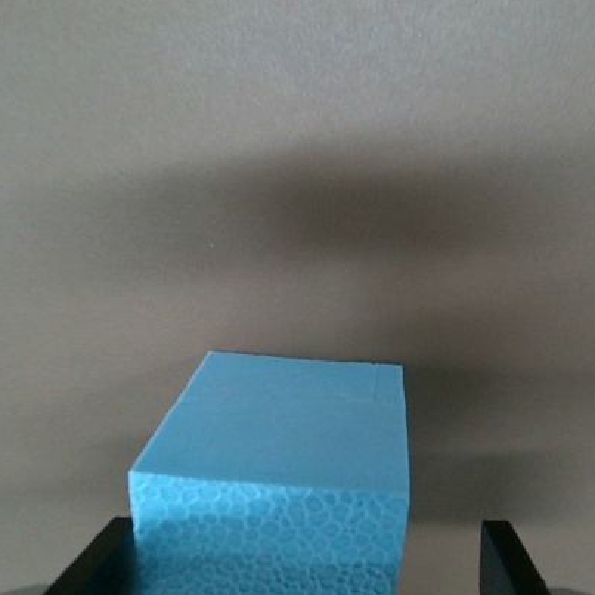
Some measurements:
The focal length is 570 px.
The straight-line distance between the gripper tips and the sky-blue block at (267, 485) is 5.4 cm.
